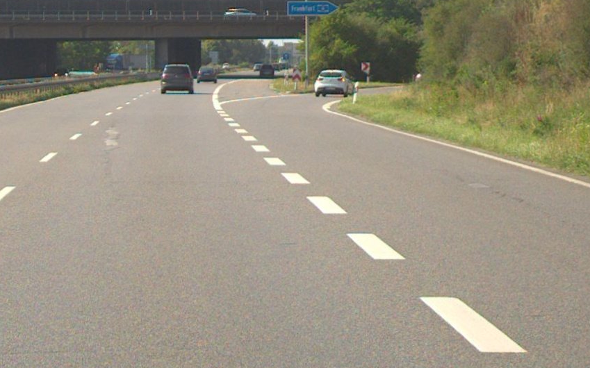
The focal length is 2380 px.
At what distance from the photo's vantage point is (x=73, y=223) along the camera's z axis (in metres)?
22.9

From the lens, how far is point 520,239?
2112cm

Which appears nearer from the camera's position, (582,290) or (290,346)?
(290,346)

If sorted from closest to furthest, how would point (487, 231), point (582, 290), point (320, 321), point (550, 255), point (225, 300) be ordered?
point (320, 321)
point (225, 300)
point (582, 290)
point (550, 255)
point (487, 231)

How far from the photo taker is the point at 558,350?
42.4ft

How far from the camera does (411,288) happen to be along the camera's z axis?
1646cm

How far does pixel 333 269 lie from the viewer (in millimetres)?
17988

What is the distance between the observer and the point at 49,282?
54.6ft

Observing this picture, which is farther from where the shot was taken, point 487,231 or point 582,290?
point 487,231

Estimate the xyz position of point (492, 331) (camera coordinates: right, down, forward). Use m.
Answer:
(1.13, 0.84, 13.81)

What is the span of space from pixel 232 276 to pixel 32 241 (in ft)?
12.2

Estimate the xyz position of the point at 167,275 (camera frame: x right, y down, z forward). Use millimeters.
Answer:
(-932, 661, 17377)

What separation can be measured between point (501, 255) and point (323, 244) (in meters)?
1.76

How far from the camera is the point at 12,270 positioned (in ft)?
57.2

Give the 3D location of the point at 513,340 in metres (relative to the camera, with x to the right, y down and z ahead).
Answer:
(1.21, 0.87, 13.41)

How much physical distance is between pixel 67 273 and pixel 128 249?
2407mm

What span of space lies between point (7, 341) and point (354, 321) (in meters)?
2.32

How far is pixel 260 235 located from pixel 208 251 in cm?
180

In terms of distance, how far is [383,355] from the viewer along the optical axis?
12547mm

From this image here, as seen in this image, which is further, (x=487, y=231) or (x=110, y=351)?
(x=487, y=231)

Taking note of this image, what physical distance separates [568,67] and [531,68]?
9202mm

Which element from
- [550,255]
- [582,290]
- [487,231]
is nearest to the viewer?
[582,290]

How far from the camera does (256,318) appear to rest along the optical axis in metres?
14.3
